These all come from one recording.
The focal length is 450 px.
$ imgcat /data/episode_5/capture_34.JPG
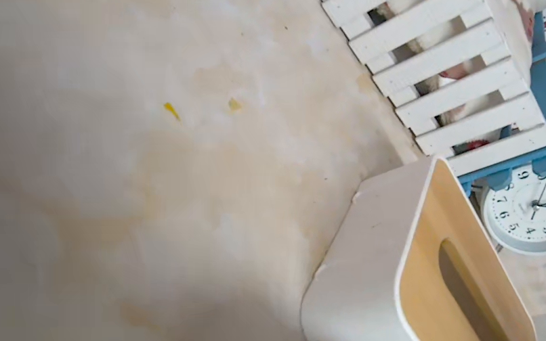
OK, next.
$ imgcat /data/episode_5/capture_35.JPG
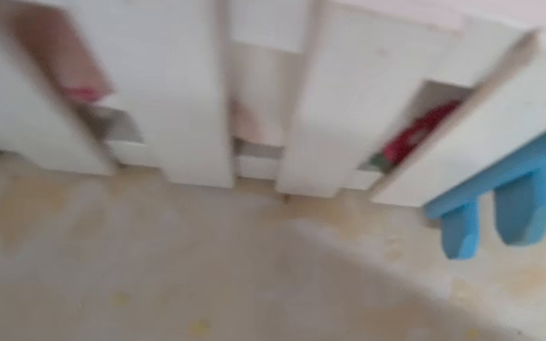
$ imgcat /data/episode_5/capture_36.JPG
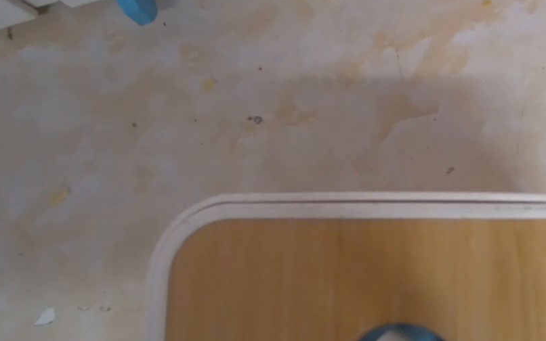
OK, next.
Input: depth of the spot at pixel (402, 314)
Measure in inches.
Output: 4.3 inches.
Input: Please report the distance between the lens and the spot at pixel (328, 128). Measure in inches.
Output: 7.0 inches.
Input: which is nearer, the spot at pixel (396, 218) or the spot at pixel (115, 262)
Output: The spot at pixel (396, 218).
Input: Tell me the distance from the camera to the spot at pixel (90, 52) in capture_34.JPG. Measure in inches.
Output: 7.8 inches.
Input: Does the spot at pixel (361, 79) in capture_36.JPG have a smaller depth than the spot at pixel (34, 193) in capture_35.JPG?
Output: No.
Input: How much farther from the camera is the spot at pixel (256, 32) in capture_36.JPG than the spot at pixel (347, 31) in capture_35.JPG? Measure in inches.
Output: 5.0 inches.
